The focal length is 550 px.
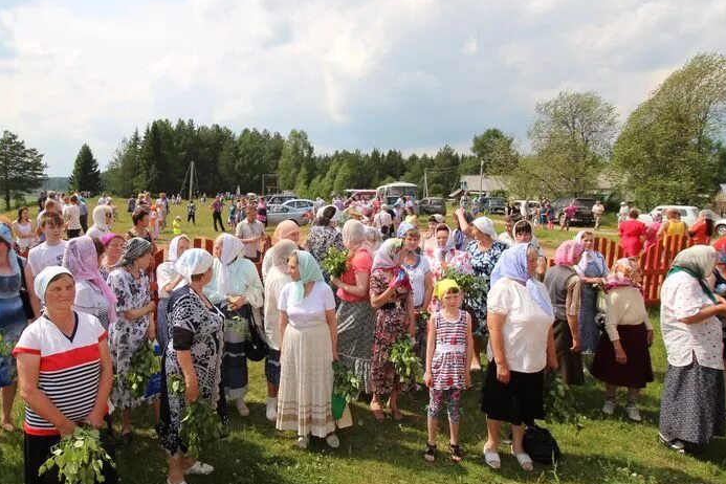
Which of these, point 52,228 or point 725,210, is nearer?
point 52,228

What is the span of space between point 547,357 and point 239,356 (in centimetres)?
314

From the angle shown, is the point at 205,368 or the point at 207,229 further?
the point at 207,229

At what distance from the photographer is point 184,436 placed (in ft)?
13.6

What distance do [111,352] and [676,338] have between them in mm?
5381

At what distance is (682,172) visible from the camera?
135ft

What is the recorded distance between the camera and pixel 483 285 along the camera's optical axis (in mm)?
6603

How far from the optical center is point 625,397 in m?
7.20

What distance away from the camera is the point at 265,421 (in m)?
6.00

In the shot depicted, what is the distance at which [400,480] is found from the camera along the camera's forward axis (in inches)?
196

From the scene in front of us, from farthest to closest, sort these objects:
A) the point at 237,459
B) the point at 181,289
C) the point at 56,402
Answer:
the point at 237,459 → the point at 181,289 → the point at 56,402

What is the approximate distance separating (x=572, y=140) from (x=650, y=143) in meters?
9.44

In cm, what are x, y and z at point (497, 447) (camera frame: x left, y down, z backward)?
(-125, 197, -538)

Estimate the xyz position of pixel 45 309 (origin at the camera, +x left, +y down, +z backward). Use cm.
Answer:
(203, 43, -326)

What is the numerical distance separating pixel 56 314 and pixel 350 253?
356 centimetres

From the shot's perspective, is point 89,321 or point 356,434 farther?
point 356,434

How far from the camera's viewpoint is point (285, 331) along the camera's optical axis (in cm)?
521

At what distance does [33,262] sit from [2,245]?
0.76m

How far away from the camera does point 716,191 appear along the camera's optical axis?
50.1 meters

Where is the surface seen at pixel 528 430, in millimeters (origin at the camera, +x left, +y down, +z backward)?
(-1582, 1832, -5526)

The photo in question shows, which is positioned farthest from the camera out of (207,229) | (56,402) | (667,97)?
(667,97)

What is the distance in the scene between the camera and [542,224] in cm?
3906

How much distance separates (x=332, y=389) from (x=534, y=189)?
49.3m
